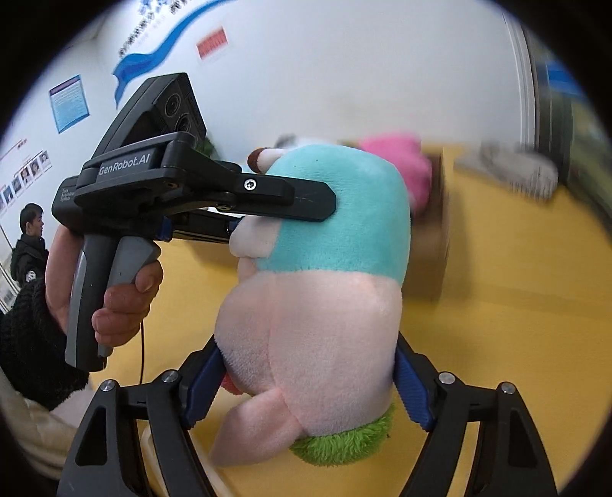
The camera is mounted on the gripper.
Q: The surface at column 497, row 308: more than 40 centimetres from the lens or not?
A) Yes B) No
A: B
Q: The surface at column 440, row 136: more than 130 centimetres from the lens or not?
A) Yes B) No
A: B
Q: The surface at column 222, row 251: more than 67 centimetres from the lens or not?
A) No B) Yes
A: A
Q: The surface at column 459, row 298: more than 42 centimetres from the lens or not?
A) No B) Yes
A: A
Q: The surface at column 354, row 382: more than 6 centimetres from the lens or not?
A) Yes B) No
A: A
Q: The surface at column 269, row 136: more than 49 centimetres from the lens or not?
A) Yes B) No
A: A
